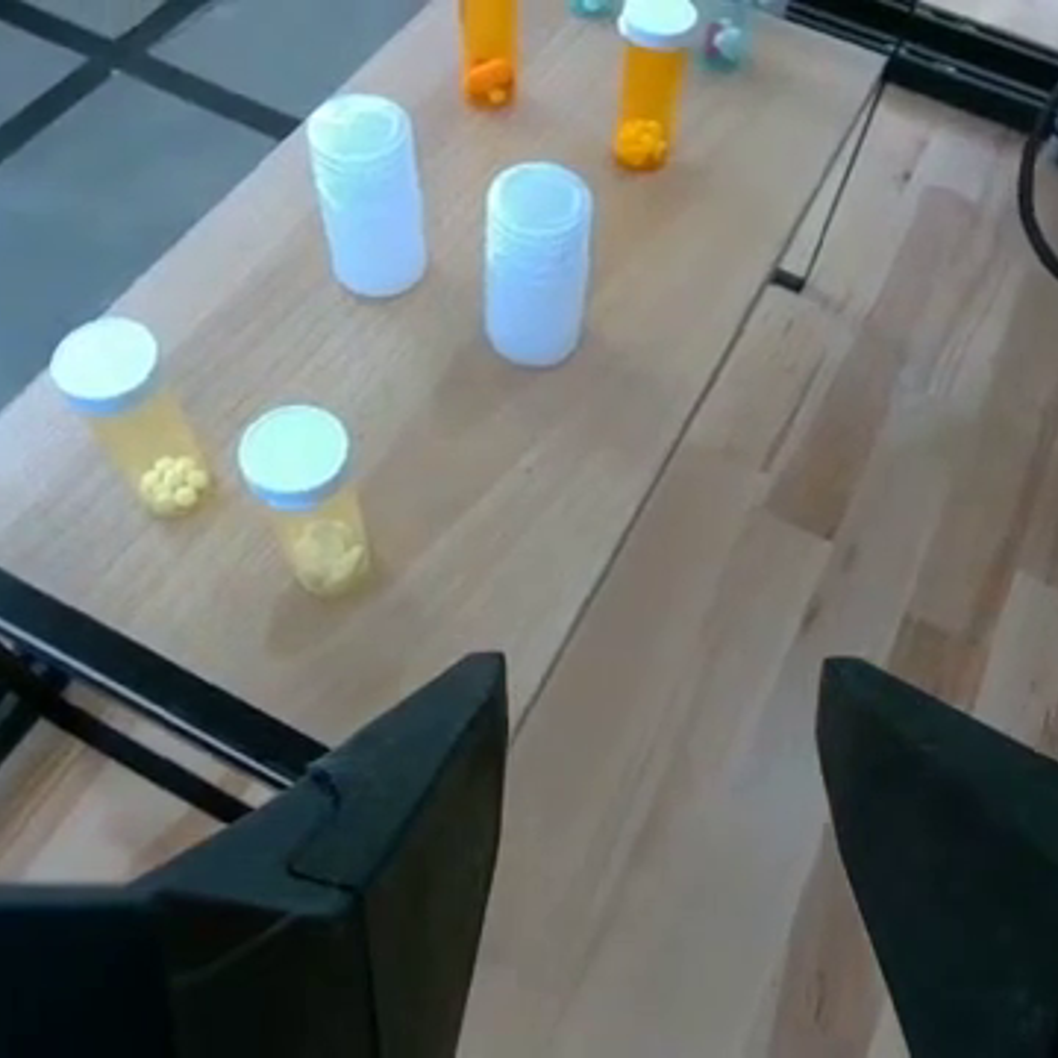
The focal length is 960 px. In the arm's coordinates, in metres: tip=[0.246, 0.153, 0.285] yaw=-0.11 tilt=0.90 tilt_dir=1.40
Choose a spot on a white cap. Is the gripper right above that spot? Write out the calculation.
White cap: pixel (298, 445)
Spot straight below the gripper: (573, 995)
Gap right in the picture: about -0.076 m
Gap up in the picture: about 0.100 m
Picture right, in the arm's axes = (cos(yaw), sin(yaw)) = (cos(-0.11), sin(-0.11)) = (0.994, -0.110)
Picture up, in the arm's axes = (-sin(yaw), cos(yaw)) = (0.110, 0.994)
Move = gap right * picture right + gap up * picture up = -0.076 * (0.994, -0.110) + 0.100 * (0.110, 0.994) = (-0.065, 0.108) m
New position = tip + move = (0.246, 0.153) + (-0.065, 0.108) = (0.181, 0.261) m
Distance to move = sqrt((-0.065)^2 + 0.108^2) = 0.126 m
Lined up (within 0.02 m)? 0.126 >= 0.02, so no
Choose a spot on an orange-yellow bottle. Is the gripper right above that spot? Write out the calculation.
Orange-yellow bottle: pixel (650, 89)
Spot straight below the gripper: (573, 995)
Gap right in the picture: about 0.020 m
Gap up in the picture: about 0.288 m
Picture right, in the arm's axes = (cos(yaw), sin(yaw)) = (cos(-0.11), sin(-0.11)) = (0.994, -0.110)
Picture up, in the arm's axes = (-sin(yaw), cos(yaw)) = (0.110, 0.994)
Move = gap right * picture right + gap up * picture up = 0.020 * (0.994, -0.110) + 0.288 * (0.110, 0.994) = (0.052, 0.284) m
New position = tip + move = (0.246, 0.153) + (0.052, 0.284) = (0.298, 0.437) m
Distance to move = sqrt(0.052^2 + 0.284^2) = 0.289 m
Lined up (within 0.02 m)? 0.289 >= 0.02, so no
